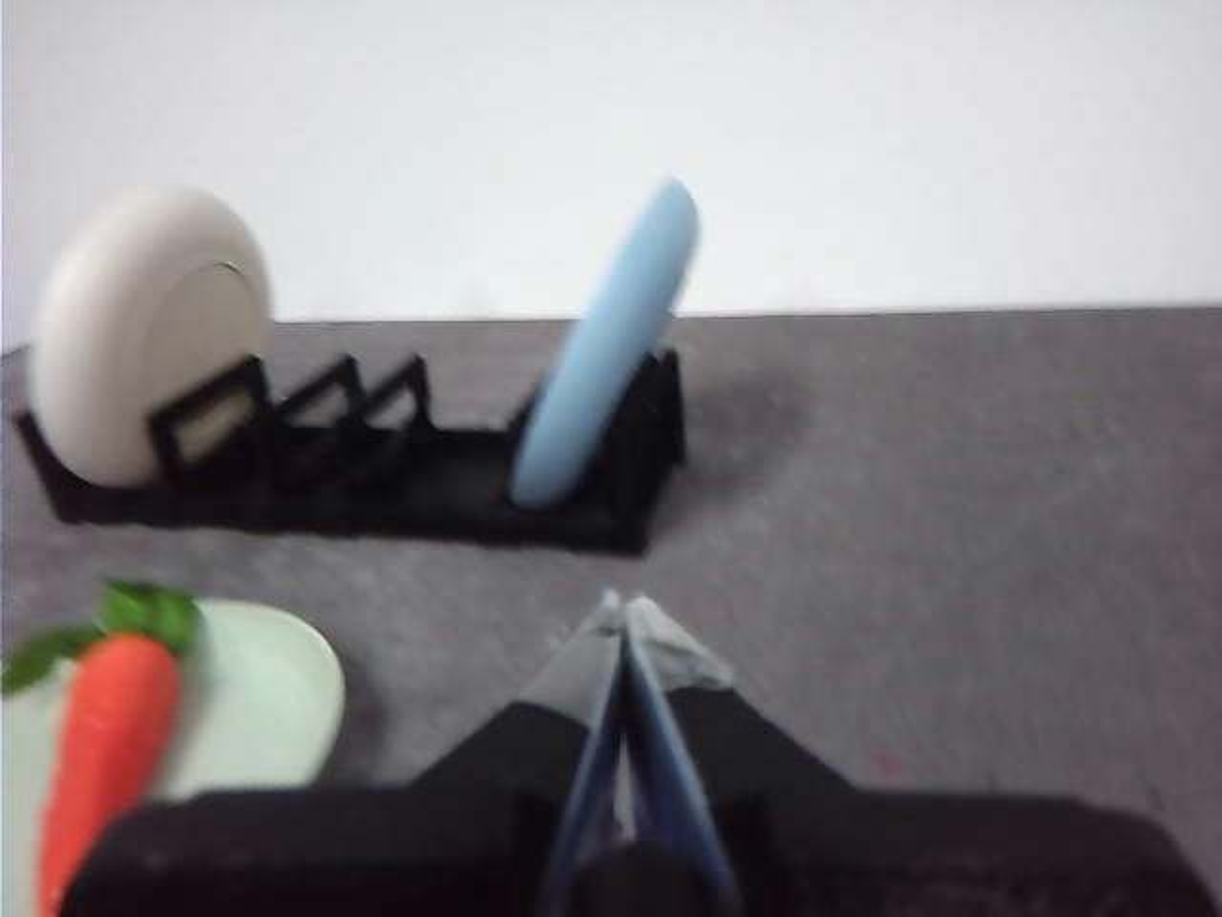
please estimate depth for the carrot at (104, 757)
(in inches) The camera is 12.9 in from the carrot at (104, 757).
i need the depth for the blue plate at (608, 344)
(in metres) It's about 0.395 m away.
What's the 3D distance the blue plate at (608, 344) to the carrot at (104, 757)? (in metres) 0.260 m
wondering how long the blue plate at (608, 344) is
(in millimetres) Somewhere around 177 mm.
